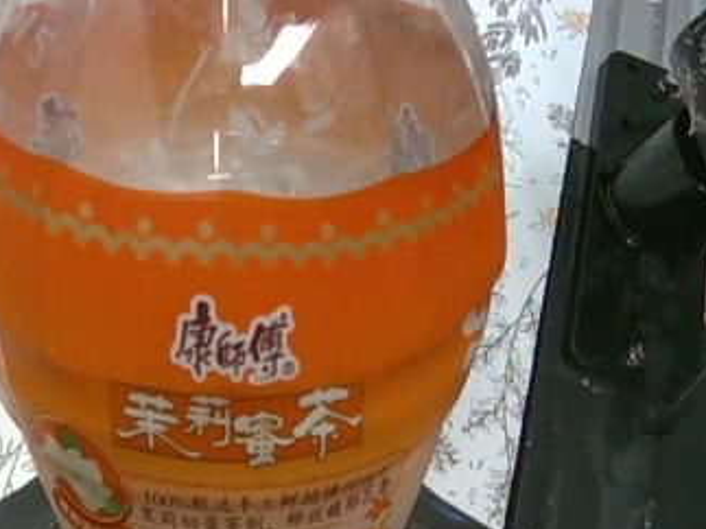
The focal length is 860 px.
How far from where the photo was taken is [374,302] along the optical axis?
0.071 metres

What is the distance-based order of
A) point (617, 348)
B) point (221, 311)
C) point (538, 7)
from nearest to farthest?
point (221, 311) < point (617, 348) < point (538, 7)

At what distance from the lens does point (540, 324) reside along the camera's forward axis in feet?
1.406

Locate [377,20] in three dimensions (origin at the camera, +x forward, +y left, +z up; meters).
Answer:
(0.074, -0.002, 0.020)

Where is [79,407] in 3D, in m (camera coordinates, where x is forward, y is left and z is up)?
(0.071, 0.024, -0.012)

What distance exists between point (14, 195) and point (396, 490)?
0.046 metres

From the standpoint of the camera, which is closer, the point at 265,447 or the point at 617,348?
the point at 265,447

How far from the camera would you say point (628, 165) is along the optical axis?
452 mm

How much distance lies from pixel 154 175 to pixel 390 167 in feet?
0.062

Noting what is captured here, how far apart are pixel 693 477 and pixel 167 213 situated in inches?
15.93

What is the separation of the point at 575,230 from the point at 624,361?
72 mm

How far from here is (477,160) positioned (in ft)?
0.260

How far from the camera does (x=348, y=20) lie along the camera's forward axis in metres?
0.072

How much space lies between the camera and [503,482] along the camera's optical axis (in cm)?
38.4

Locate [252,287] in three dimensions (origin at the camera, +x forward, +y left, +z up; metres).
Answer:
(0.066, 0.008, -0.002)

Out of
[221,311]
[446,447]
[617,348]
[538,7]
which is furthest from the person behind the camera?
[538,7]

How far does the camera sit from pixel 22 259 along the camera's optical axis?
0.228 feet

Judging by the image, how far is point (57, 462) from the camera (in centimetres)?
7.7

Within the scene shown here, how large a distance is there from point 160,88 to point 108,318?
0.061 feet

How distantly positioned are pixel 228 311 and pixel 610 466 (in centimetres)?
37.2

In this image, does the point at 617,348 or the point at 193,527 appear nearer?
the point at 193,527

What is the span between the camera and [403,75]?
0.074m
